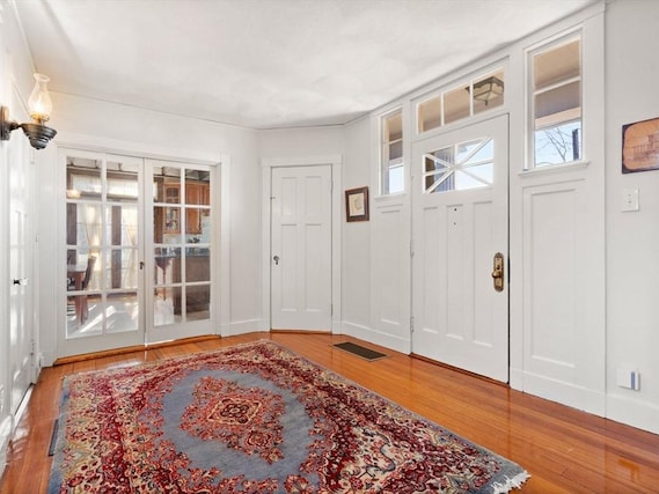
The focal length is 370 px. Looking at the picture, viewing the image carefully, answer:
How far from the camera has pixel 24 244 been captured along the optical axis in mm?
2517

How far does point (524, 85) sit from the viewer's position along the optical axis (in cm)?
270

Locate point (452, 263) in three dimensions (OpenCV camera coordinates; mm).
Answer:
(1061, 140, 3244)

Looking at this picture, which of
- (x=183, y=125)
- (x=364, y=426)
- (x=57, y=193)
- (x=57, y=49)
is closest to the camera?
(x=364, y=426)

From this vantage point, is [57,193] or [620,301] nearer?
[620,301]

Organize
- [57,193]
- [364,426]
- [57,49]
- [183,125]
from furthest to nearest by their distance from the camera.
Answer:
[183,125] → [57,193] → [57,49] → [364,426]

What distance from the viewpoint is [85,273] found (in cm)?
360

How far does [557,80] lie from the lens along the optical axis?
102 inches

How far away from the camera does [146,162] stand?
154 inches

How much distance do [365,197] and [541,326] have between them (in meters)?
2.19

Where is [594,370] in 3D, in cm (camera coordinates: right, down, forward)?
(165, 77, 233)

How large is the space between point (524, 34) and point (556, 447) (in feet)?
8.56

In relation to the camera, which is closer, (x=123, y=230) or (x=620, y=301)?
(x=620, y=301)

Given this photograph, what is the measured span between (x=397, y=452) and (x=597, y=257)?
66.7 inches

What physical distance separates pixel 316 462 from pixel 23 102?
2.97 metres

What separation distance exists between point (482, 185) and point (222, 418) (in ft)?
8.31

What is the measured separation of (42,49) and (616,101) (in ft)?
12.7

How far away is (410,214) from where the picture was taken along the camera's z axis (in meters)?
3.61

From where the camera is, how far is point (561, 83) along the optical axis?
2571 mm

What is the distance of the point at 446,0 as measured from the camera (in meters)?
2.20

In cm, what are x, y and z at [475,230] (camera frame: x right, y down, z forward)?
(119, -13, 306)

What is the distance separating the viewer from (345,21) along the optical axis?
2.41 m
